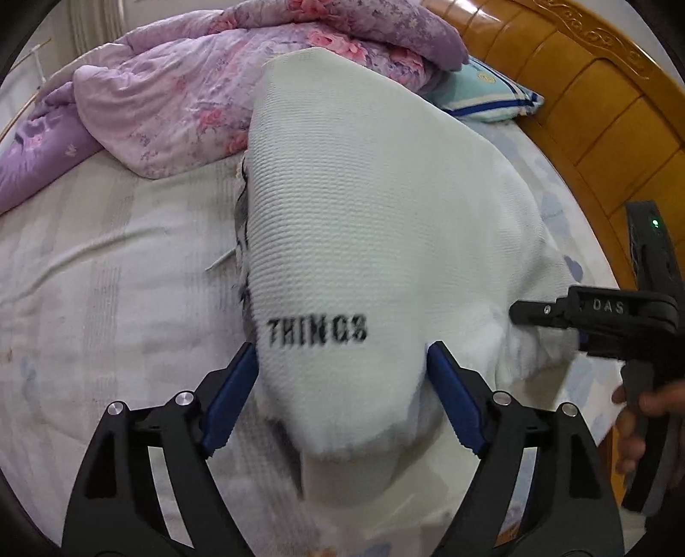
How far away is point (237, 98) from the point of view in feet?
1.120

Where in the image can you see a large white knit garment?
[367,223]

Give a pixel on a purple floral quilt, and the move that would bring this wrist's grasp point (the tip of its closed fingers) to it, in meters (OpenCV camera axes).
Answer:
(171, 99), offset (-0.345, -0.390, 0.223)

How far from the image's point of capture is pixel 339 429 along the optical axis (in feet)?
0.301

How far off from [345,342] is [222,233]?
1.011ft

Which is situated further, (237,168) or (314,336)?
(237,168)

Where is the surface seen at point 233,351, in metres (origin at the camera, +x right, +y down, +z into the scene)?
(-0.126, 0.087, 0.277)

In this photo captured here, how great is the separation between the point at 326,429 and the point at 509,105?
89.0 cm

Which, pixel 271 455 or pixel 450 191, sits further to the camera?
pixel 271 455

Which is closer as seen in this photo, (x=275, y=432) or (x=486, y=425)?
(x=486, y=425)

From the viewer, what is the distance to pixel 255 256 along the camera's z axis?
10.3 cm

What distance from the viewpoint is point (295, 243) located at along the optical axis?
0.099 metres

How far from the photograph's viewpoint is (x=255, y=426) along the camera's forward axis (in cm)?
24.4

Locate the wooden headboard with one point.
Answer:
(600, 107)

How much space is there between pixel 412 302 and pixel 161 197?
1.421 feet

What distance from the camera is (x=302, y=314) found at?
95 mm

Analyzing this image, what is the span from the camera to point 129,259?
0.300m

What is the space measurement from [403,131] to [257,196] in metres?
0.103

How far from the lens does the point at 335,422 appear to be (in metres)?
0.092

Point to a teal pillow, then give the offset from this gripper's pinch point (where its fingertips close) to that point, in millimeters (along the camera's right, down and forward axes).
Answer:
[483,89], offset (408, -572, 405)

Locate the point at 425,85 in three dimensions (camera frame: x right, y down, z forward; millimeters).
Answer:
(209, -482, 513)
